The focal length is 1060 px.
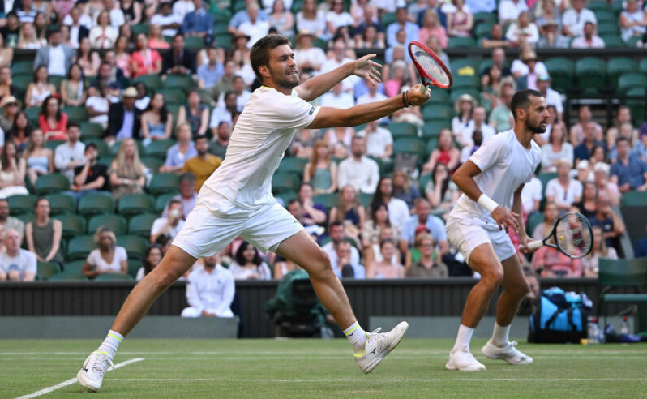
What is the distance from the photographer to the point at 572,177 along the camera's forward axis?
15.2 m

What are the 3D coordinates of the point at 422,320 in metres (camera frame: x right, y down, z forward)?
(1.21, 1.49, 13.06)

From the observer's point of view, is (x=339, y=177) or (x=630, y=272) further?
(x=339, y=177)

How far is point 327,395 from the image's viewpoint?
571 centimetres

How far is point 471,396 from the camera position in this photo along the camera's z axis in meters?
5.66

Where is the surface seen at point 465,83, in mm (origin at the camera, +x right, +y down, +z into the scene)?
(2298, -1879, 17191)

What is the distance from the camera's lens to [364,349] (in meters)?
6.52

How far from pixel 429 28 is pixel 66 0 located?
665 cm

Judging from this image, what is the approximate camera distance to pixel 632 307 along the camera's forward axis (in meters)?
13.0

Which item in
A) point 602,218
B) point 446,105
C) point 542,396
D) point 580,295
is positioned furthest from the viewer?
point 446,105

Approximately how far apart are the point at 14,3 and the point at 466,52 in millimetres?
7973

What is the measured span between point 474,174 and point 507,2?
1206 centimetres

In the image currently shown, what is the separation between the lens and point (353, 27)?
1838 cm

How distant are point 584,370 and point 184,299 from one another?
690cm

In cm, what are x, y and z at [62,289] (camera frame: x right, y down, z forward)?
(-328, 114, 1337)

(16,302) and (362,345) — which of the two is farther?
(16,302)

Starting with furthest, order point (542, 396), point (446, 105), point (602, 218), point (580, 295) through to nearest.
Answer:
point (446, 105)
point (602, 218)
point (580, 295)
point (542, 396)

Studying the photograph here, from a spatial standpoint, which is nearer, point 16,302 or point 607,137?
point 16,302

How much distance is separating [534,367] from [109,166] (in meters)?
9.29

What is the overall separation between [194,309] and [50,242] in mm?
2458

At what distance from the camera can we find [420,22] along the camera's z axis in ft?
60.8

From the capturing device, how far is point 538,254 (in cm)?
1371

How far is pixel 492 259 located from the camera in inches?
297
